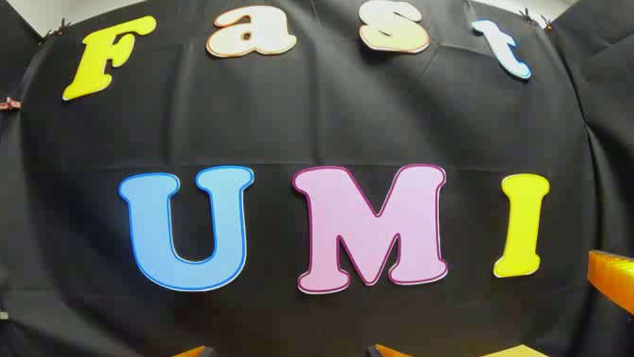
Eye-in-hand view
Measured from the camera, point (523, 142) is 662 millimeters away.
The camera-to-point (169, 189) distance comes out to 622 millimeters.
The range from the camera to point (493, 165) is 649 millimeters.
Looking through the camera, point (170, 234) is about 606 millimeters away.
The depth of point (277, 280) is 615 millimeters.
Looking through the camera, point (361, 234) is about 634 millimeters away.
